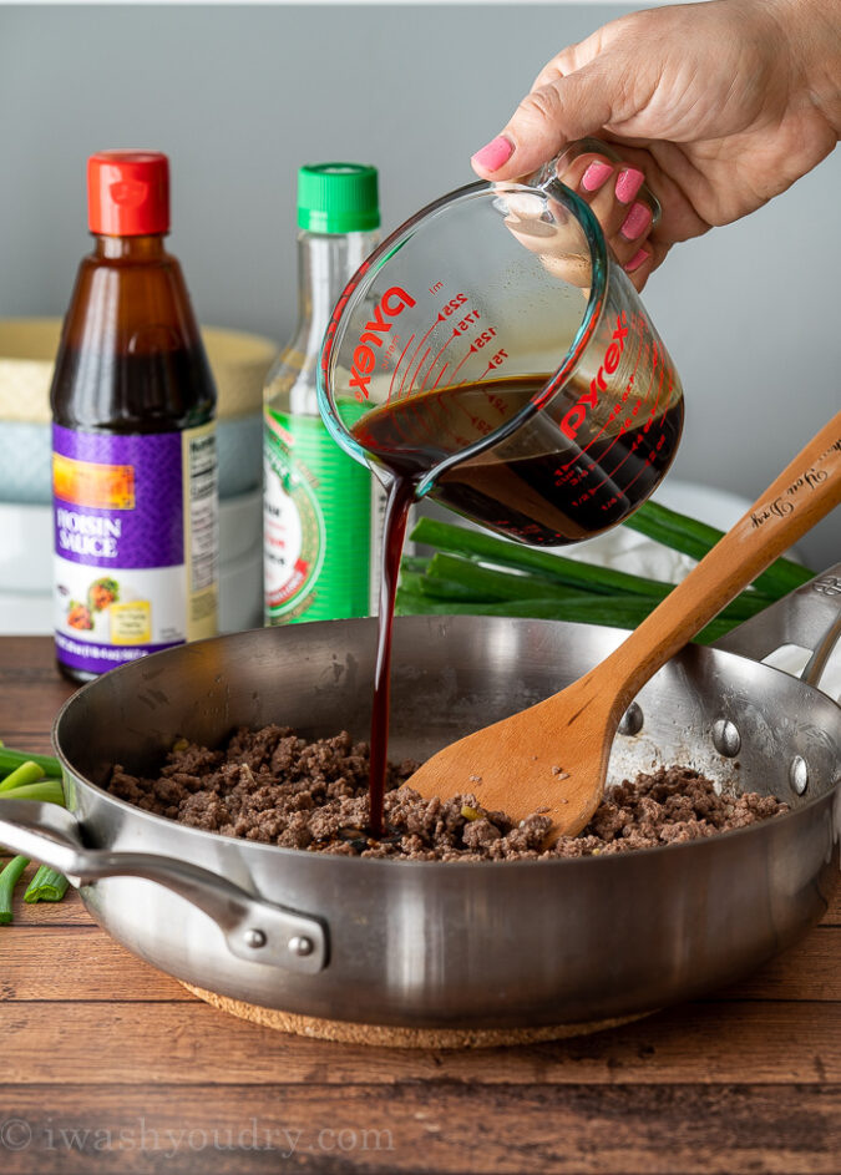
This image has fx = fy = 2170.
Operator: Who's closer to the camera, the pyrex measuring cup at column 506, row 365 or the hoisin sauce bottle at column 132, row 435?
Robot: The pyrex measuring cup.
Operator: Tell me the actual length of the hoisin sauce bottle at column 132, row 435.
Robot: 0.214 metres.
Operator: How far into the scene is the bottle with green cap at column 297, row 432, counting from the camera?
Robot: 0.930 metres.
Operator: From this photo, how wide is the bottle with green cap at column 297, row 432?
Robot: 0.055 metres.
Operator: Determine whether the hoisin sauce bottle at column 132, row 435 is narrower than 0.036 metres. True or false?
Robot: False.
